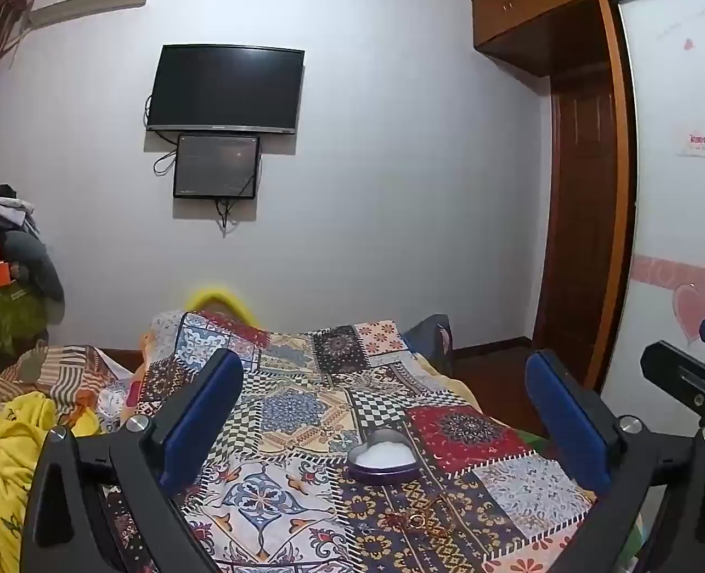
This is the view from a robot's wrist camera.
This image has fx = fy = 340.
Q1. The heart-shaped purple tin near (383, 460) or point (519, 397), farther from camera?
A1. I think point (519, 397).

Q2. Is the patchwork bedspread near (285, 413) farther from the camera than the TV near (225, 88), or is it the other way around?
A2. It would be the TV.

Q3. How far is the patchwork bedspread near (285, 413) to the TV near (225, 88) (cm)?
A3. Close to 140 cm.

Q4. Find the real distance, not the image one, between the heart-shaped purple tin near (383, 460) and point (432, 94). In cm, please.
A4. They're about 183 cm apart.

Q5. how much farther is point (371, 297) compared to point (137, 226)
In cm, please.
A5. Estimated 44 cm.

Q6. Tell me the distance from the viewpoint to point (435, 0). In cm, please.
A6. Approximately 148 cm.

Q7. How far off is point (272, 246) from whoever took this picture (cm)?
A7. Somewhere near 159 cm.

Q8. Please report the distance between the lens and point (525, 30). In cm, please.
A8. I'd say 126 cm.

